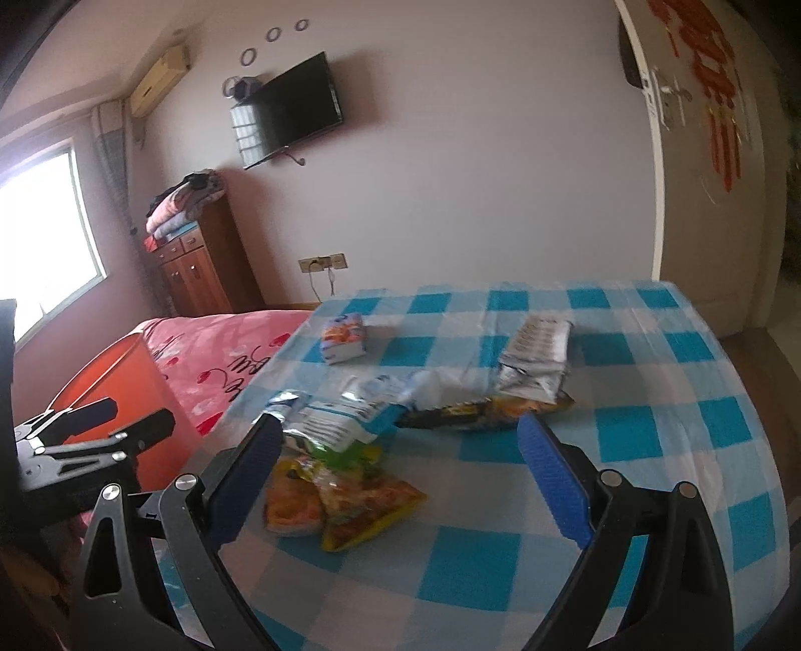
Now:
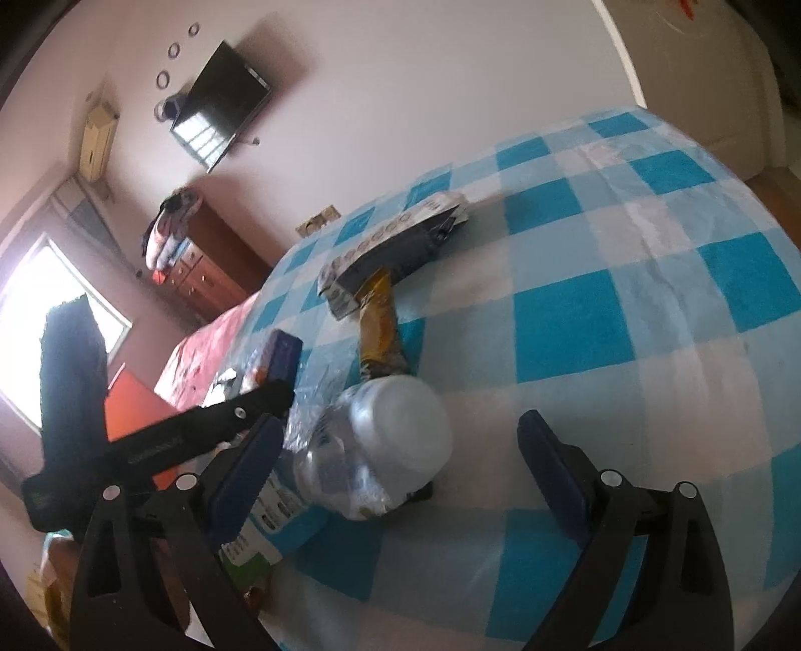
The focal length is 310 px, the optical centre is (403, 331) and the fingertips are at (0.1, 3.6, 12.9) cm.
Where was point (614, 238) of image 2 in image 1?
[653, 387]
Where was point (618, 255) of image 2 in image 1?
[655, 398]
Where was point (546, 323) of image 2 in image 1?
[616, 430]
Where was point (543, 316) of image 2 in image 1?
[614, 425]
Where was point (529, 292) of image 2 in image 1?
[605, 409]
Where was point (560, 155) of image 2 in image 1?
[618, 312]
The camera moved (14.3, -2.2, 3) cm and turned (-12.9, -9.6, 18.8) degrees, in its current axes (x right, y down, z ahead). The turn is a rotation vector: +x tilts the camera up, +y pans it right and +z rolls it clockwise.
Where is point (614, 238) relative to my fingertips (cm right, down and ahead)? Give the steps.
Same point in image 1: (653, 387)
Lens distortion: too large to triangulate
Depth ≈ 14.2 cm
Right of the camera ≈ 12.2 cm
Down from the camera ≈ -5.4 cm
Offset = (right, down, depth) − fingertips = (12.2, -5.4, 14.2) − (0.1, 3.6, 12.9) = (12.1, -9.0, 1.3) cm
Would the fingertips close on that exact spot? no
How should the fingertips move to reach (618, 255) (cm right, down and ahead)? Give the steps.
Same point in image 1: (655, 398)
Lens distortion: too large to triangulate
Depth ≈ 13.5 cm
Right of the camera ≈ 11.7 cm
Down from the camera ≈ -4.2 cm
Offset = (right, down, depth) − fingertips = (11.7, -4.2, 13.5) − (0.1, 3.6, 12.9) = (11.6, -7.8, 0.6) cm
Would the fingertips close on that exact spot? no
